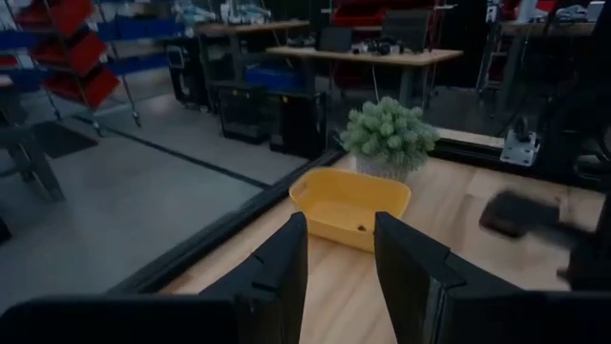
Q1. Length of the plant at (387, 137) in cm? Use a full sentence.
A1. Judging from the image, the plant at (387, 137) is about 14.1 cm long.

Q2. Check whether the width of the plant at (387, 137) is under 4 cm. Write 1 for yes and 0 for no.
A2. 0

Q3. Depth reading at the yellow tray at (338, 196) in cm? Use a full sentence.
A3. Relative to the camera, the yellow tray at (338, 196) sits at a depth of 49.3 cm.

